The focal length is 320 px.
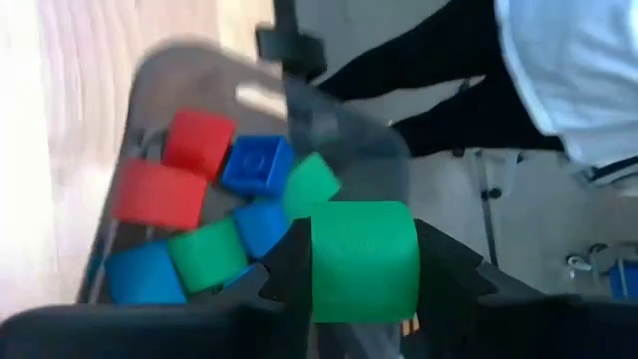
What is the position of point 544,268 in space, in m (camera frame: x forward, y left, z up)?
(2.205, -1.539, -0.593)

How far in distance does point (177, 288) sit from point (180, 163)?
0.067m

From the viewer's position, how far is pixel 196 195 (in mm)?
169

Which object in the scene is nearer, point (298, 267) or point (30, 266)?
point (298, 267)

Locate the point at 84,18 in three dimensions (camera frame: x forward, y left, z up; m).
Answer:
(0.176, 0.131, 0.090)

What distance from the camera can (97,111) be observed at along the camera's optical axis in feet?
0.571

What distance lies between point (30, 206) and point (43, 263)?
28 millimetres

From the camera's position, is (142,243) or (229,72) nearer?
(229,72)

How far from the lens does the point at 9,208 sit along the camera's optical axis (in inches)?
5.90

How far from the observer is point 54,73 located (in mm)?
165

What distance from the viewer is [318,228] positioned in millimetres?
89

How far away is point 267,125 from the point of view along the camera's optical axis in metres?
0.226

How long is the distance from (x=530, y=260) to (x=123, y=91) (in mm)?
2505

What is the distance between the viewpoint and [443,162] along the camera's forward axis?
5.621 feet

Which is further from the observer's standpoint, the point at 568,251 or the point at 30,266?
the point at 568,251

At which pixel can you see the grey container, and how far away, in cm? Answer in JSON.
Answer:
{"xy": [189, 70], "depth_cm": 13.9}

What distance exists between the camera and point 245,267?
0.615 feet

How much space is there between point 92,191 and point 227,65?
102mm

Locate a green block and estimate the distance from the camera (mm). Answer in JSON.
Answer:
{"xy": [364, 261], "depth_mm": 85}
